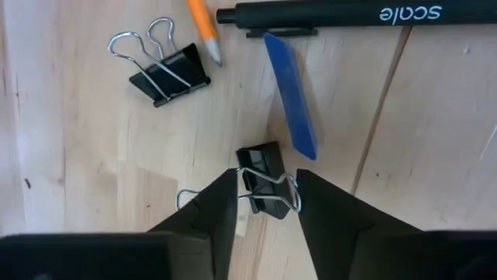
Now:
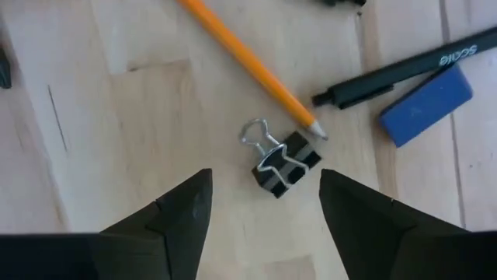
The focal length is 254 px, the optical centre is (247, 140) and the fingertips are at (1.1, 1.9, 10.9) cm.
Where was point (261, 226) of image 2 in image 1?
[142, 132]
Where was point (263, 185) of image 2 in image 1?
[142, 88]
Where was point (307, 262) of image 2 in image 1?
[172, 186]
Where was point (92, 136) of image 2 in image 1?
out of view
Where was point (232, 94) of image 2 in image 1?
out of view
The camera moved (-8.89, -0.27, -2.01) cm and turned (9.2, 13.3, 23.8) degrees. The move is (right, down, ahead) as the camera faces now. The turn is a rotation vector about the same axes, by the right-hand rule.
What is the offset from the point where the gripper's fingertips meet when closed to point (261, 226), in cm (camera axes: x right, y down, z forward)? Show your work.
Match in image 1: (142, 132)
Lens distortion: small
Corrected for the turn = (142, 132) rotated by (-9.2, -13.3, -23.8) degrees = (78, 238)
Parallax in x = 78 - 261 = -183 px
Pixels from centre = 78 - 247 = -169 px
Depth = (focal length * move right - pixels from centre * move ahead) / parallax = (254 * (-8.89) - (-169) * (-2.01)) / (-183) = (-2258.06 - 339.69) / (-183) = -2597.75 / (-183) = 14.2 cm
Right of the camera = (x - centre x) * depth / focal length = (261 - 247) * 14.2 / 254 = 0.8 cm
Down from the camera = (y - centre y) * depth / focal length = (226 - 140) * 14.2 / 254 = 4.8 cm
From the fingertips = (right, down, depth) - fingertips = (0.8, 4.8, 14.2) - (1.1, 1.9, 10.9) = (-0.3, 2.9, 3.3) cm
Between the fingers? no
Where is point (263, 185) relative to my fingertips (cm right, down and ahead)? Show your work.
Match in image 1: (142, 88)
Lens distortion: small
Corrected for the turn = (142, 88) rotated by (-9.2, -13.3, -23.8) degrees = (61, 190)
Parallax in x = 61 - 263 = -202 px
Pixels from centre = 61 - 247 = -186 px
Depth = (focal length * move right - pixels from centre * move ahead) / parallax = (254 * (-8.89) - (-186) * (-2.01)) / (-202) = (-2258.06 - 373.86) / (-202) = -2631.92 / (-202) = 13.0 cm
Right of the camera = (x - centre x) * depth / focal length = (263 - 247) * 13.0 / 254 = 0.8 cm
Down from the camera = (y - centre y) * depth / focal length = (185 - 140) * 13.0 / 254 = 2.3 cm
From the fingertips = (right, down, depth) - fingertips = (0.8, 2.3, 13.0) - (1.1, 1.9, 10.9) = (-0.3, 0.4, 2.1) cm
Between the fingers? no
